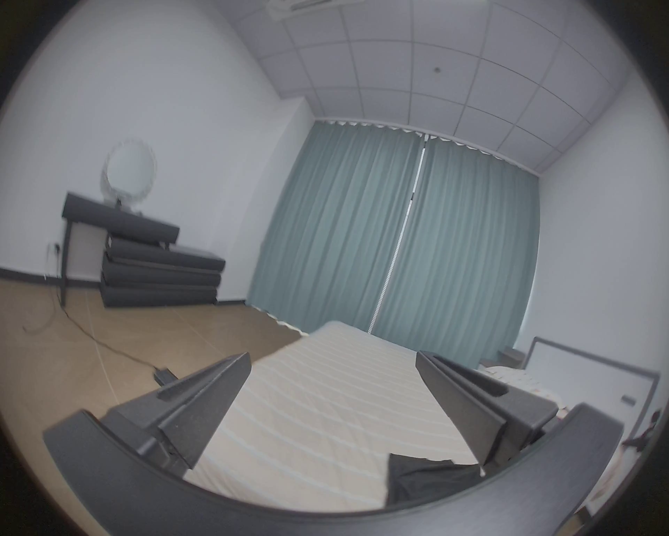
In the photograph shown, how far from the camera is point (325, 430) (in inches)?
15.73

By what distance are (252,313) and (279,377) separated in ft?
5.784

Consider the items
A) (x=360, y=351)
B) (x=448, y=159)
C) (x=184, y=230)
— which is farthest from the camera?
(x=448, y=159)

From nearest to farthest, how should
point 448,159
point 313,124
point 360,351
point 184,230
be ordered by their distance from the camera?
point 360,351 → point 184,230 → point 448,159 → point 313,124

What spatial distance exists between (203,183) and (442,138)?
9.650 ft

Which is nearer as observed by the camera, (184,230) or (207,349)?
(207,349)

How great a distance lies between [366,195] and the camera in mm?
2003

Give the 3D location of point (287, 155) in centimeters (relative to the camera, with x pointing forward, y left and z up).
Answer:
(212.6, 60.9, 149.6)

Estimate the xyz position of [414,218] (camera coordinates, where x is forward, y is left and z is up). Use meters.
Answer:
(1.832, -0.873, 0.544)

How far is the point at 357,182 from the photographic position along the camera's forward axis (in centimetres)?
205.1

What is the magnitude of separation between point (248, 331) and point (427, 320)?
5.994 ft

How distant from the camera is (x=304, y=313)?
2.063 m

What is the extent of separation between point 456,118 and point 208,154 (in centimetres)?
279.5

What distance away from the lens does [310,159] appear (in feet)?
7.415

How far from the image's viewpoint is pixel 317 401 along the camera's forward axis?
521 millimetres

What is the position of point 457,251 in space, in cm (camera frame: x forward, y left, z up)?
(168.1, -131.1, 18.2)

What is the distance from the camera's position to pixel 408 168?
1.893 metres

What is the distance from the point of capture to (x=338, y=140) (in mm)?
2184

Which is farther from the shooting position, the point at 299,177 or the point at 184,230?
the point at 299,177

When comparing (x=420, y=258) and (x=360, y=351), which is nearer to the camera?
(x=360, y=351)

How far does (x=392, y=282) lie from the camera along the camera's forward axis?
1.838 metres

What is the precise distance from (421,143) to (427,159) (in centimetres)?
25.8

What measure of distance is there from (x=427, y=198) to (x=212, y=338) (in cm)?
250.8
